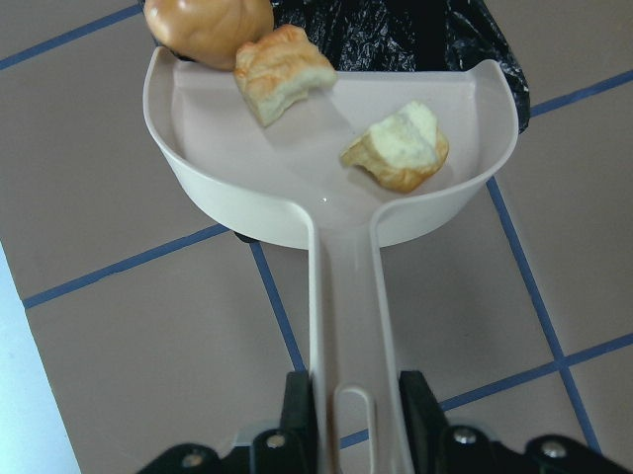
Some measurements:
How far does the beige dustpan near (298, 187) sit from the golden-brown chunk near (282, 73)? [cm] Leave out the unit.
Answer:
6.9
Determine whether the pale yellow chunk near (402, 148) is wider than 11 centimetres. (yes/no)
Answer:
No.
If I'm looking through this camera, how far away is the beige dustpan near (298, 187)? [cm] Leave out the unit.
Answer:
26.3
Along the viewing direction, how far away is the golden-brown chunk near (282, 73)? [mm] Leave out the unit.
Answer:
270
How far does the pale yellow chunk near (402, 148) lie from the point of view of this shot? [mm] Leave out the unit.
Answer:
258
